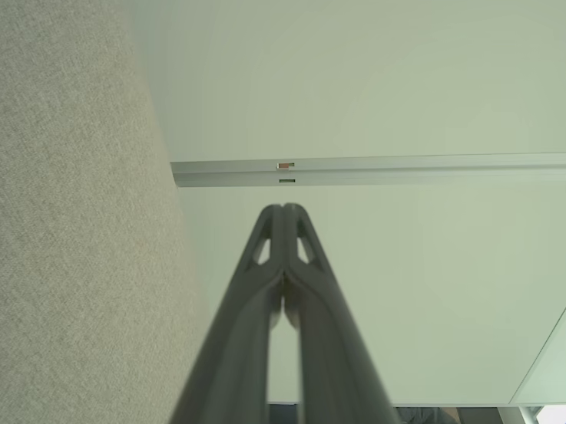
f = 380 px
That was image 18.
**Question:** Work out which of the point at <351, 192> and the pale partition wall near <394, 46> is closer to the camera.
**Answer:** The pale partition wall near <394, 46>.

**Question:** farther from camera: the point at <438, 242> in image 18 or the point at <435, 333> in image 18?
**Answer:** The point at <435, 333> in image 18.

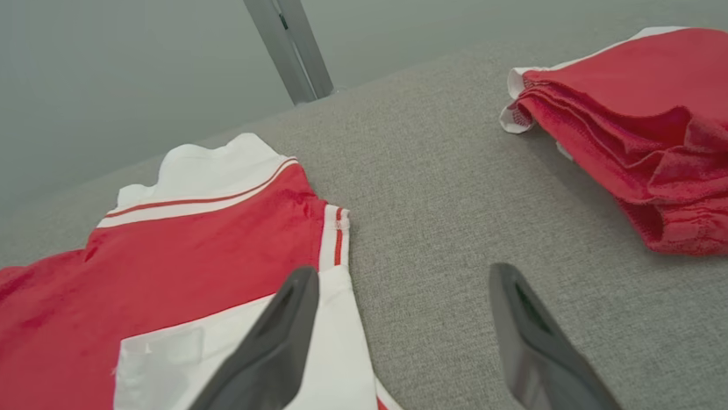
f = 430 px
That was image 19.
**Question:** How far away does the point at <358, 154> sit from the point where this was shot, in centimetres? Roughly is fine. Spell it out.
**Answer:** Thirty-two centimetres.

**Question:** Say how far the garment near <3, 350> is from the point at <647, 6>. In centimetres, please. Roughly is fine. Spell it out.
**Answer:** Fifty-eight centimetres.

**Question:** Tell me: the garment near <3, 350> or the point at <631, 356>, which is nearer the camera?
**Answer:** The point at <631, 356>.

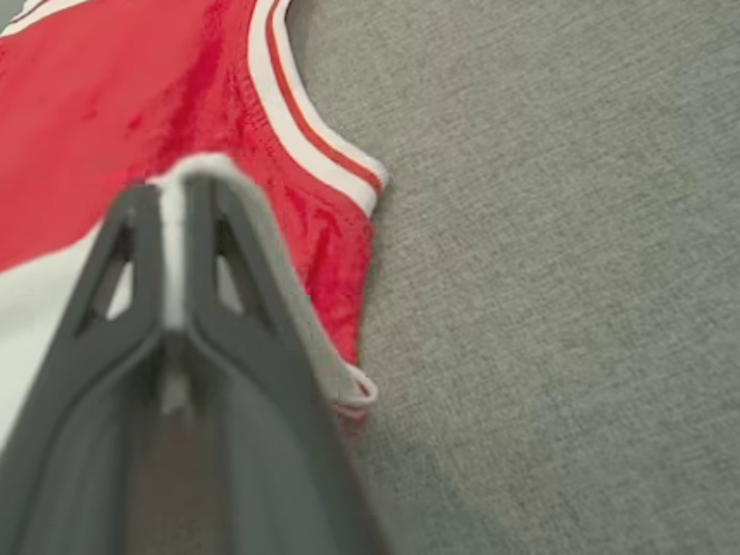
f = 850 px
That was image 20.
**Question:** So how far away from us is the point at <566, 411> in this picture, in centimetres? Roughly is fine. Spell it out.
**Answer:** Twenty centimetres.

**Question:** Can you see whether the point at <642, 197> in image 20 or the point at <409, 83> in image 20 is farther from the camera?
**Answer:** The point at <409, 83> in image 20.

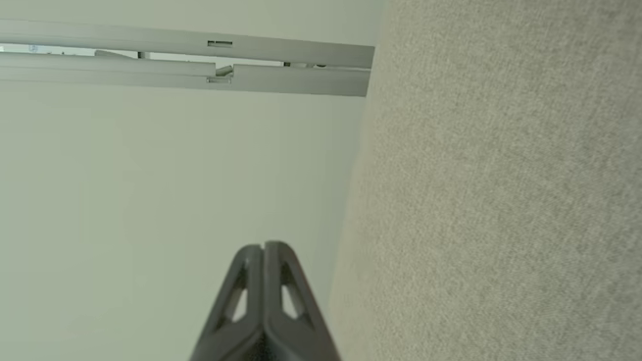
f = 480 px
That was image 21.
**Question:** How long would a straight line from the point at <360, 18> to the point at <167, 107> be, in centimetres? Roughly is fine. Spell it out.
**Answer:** Thirty centimetres.

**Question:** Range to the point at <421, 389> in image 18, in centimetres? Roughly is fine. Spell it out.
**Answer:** One hundred twenty-three centimetres.

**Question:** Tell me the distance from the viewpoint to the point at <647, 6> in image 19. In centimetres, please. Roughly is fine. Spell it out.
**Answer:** Forty centimetres.

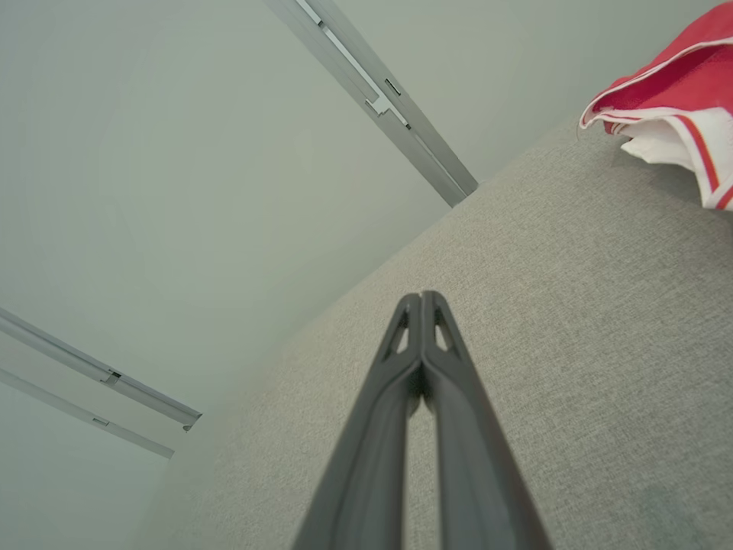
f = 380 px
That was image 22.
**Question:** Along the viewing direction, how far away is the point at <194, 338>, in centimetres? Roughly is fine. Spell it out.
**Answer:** One hundred centimetres.

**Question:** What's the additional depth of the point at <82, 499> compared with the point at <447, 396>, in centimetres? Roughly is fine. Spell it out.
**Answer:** Seventy-nine centimetres.

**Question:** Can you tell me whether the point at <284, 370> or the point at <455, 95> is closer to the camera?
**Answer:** The point at <284, 370>.

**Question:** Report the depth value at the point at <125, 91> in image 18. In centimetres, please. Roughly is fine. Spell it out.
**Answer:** Thirty-one centimetres.

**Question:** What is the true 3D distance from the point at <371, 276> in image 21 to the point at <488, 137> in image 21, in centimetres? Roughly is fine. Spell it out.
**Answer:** Sixteen centimetres.

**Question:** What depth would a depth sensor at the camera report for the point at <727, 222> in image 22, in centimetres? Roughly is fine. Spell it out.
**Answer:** Seventeen centimetres.

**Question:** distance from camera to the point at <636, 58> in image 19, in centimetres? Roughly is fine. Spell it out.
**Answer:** Twenty-five centimetres.

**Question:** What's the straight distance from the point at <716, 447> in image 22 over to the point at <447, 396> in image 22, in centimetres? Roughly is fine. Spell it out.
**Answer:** Fourteen centimetres.

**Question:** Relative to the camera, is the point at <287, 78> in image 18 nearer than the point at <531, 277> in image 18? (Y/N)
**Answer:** Y.

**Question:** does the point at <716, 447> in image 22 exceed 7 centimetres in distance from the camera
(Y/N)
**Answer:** Y.

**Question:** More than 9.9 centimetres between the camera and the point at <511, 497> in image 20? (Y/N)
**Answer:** Y.

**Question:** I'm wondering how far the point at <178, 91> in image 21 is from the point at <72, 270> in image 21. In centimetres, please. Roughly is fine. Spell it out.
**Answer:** Thirty-seven centimetres.

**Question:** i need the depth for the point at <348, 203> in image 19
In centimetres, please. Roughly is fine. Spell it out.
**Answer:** Twenty-eight centimetres.

